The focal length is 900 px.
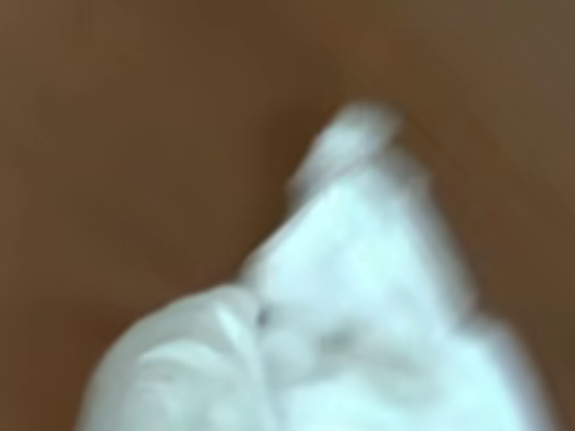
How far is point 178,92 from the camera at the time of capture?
48.8 cm

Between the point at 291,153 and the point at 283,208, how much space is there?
1.43 inches

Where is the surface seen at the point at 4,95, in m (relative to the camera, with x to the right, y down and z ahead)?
(-0.134, -0.057, 0.417)

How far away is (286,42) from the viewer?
55.4 cm

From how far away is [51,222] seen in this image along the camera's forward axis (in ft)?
1.354

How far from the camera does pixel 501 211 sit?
64.4 cm

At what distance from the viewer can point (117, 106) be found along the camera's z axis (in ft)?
1.504

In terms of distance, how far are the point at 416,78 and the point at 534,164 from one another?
0.319 feet

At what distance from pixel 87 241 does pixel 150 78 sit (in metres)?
0.103

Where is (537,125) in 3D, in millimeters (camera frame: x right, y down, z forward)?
(152, -53, 598)

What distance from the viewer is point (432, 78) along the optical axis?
59.7 centimetres

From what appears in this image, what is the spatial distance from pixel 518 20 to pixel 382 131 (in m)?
0.098

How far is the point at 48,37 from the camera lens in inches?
17.44

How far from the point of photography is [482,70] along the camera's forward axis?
580 millimetres

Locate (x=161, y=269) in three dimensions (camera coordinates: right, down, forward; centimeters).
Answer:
(-6.3, 2.7, 44.7)

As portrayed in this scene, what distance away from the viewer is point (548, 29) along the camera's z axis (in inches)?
21.43
